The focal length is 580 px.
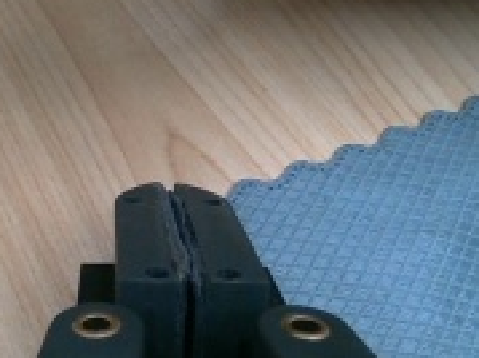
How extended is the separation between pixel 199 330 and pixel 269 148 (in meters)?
0.067

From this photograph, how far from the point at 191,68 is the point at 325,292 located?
2.44 inches

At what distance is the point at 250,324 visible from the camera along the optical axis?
0.076m

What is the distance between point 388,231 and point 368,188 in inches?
0.43

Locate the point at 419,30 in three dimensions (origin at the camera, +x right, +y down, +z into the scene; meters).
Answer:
(0.047, -0.040, 0.173)

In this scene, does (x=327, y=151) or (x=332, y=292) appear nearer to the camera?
(x=332, y=292)

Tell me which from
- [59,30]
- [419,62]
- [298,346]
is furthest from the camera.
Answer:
[419,62]

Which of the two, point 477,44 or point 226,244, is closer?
point 226,244

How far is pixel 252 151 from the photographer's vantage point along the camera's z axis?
5.30 inches

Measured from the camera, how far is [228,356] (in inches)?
3.00

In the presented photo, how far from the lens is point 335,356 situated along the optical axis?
0.067m

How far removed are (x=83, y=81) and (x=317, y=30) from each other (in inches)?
2.55

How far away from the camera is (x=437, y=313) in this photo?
0.124m

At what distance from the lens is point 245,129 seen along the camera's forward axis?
0.451 ft

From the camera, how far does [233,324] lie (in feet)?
0.249

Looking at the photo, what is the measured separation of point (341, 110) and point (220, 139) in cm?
3.2

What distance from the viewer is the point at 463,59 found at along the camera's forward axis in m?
0.171

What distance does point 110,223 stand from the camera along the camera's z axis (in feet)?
0.377

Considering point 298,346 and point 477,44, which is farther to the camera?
point 477,44

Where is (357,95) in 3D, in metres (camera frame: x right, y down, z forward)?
(0.028, -0.020, 0.153)

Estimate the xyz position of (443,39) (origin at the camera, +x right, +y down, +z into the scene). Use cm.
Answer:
(5.3, -3.7, 17.3)

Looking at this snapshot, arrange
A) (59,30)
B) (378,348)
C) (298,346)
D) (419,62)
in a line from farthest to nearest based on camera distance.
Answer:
(419,62), (59,30), (378,348), (298,346)
